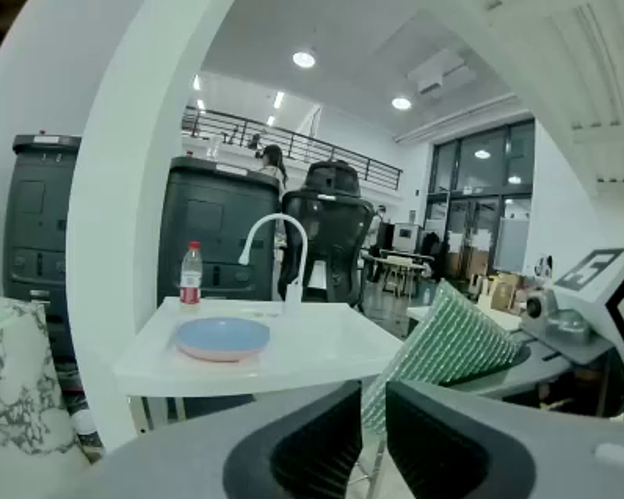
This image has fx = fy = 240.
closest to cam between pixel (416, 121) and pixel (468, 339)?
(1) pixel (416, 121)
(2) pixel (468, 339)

2

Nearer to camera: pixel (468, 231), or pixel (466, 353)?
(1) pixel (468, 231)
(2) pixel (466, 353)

2

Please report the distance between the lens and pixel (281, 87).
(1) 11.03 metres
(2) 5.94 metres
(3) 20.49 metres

2

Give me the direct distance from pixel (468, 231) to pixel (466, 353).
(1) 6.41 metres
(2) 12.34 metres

1

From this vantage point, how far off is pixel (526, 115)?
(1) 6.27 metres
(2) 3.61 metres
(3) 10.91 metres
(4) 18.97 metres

2

